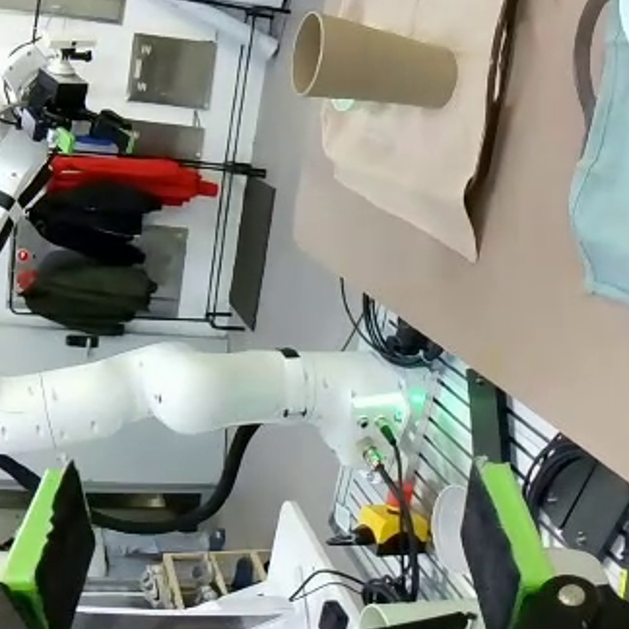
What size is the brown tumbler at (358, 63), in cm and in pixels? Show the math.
Actual span ≈ 17.1 cm
Edges: (293, 50), (455, 83)
Span in pixels = √((455 − 293)² + (83 − 50)²) = 165 px
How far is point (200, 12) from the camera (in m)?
4.076
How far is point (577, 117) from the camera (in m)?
0.523
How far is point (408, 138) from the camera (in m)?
0.783
